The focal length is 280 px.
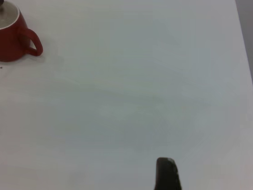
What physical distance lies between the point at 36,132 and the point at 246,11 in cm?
57.7

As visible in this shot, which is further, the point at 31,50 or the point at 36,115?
the point at 31,50

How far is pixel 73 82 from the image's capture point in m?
0.53

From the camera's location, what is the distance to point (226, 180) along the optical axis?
460mm

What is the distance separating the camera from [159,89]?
21.32 inches

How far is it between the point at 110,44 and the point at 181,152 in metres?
0.27

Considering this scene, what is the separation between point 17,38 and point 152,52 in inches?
10.51

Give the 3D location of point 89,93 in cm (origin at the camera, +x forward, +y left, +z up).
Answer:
(52.2, 7.1, 0.3)

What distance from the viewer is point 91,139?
1.557 ft

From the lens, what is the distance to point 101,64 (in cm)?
55.9

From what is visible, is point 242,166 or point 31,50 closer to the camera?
point 242,166

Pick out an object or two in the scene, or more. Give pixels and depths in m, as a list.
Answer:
- red cup (0, 42): 0.487 m

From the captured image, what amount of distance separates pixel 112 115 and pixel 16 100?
0.575 feet

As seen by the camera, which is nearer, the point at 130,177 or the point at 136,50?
the point at 130,177

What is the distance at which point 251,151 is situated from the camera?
49.1 centimetres

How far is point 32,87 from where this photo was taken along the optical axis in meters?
0.52

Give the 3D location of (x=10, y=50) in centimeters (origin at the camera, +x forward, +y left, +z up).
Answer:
(51.2, 21.4, 8.2)

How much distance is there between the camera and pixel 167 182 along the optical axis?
0.10 meters
